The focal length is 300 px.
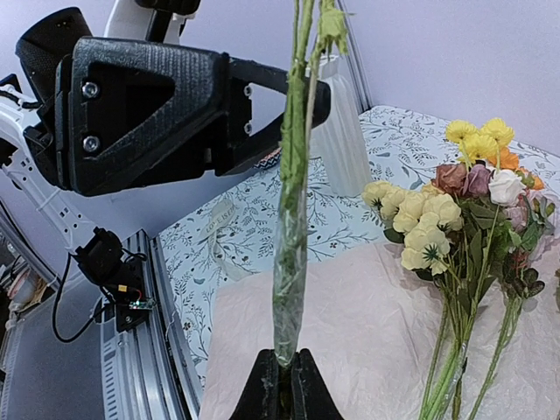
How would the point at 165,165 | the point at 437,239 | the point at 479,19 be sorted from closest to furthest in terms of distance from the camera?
the point at 165,165 → the point at 437,239 → the point at 479,19

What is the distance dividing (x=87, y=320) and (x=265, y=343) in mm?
416

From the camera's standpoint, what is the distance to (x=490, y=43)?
401mm

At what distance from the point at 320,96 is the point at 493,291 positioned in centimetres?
32.8

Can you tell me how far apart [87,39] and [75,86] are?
19 mm

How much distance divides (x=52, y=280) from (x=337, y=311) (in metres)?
0.73

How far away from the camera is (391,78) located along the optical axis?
0.70 metres

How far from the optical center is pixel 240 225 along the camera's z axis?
575mm

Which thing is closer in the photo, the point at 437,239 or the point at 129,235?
the point at 437,239

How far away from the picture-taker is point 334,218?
1.634ft

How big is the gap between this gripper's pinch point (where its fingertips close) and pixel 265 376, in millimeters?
21

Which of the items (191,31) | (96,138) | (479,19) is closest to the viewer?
(96,138)

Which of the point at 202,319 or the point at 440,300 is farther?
the point at 202,319

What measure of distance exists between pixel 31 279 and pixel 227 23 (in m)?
0.86

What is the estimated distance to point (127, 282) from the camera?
489 millimetres

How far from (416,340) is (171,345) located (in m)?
0.34

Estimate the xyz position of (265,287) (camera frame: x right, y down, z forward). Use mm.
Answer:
(-23, 113, 417)

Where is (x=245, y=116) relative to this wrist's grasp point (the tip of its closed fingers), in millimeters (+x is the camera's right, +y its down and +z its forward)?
(-20, -100, 56)

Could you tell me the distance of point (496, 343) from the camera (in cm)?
23.5

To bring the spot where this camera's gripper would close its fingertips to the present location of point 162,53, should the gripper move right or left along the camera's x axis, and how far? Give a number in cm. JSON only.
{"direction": "left", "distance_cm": 3.6}

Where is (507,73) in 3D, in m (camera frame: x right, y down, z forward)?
(0.425, -0.252, 0.406)

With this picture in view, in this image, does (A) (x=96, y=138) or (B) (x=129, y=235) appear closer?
(A) (x=96, y=138)

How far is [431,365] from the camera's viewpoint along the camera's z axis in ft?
0.81

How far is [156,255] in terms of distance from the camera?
593 mm

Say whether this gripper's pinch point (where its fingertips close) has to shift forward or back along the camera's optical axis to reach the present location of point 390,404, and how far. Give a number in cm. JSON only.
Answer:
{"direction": "forward", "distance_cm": 14.4}

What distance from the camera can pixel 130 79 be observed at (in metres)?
0.10

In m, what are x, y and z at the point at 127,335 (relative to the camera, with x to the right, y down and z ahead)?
(-0.265, 0.219, 0.434)
